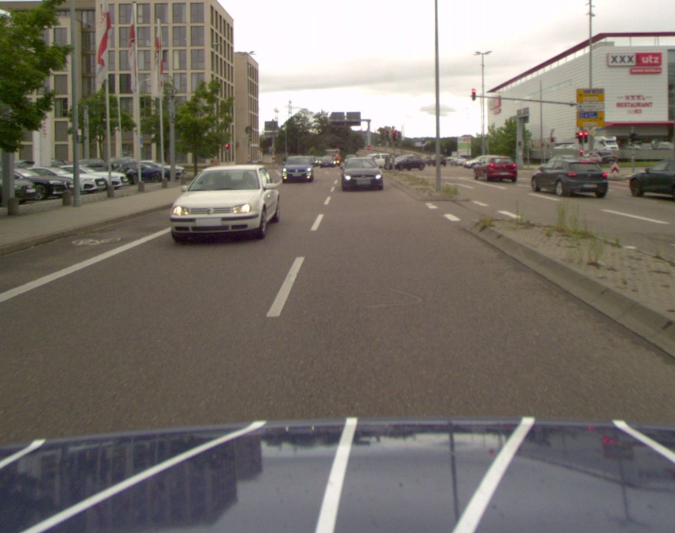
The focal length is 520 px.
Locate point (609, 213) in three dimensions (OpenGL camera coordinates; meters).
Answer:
(7.72, 1.53, -14.51)

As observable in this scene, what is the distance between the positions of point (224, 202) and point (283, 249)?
146 cm

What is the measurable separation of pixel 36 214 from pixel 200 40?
6759cm

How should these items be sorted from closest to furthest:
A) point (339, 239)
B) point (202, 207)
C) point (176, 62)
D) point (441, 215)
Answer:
point (202, 207) → point (339, 239) → point (441, 215) → point (176, 62)

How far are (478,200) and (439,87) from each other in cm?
433

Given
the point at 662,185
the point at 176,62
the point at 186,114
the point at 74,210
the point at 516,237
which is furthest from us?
the point at 176,62

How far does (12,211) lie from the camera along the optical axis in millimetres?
17261

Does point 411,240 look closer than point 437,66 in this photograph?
Yes

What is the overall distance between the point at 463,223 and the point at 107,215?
10.0m

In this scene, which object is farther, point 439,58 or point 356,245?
point 439,58

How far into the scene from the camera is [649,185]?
18.8 metres

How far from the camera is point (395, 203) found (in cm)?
1721

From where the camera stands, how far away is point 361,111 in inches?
2458

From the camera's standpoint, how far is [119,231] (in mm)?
12982

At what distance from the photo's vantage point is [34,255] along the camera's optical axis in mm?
10184

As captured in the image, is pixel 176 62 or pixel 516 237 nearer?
pixel 516 237

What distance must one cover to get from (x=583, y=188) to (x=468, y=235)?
1055 cm

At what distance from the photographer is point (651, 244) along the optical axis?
9.34 meters

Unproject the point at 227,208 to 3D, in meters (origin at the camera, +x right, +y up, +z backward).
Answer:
(-1.98, 1.09, -9.58)

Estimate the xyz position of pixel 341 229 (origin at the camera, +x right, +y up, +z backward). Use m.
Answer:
(0.12, 0.88, -11.93)

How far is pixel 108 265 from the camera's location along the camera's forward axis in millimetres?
8981

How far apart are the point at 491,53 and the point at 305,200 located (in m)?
51.6

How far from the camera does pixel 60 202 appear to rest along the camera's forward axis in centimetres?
2020
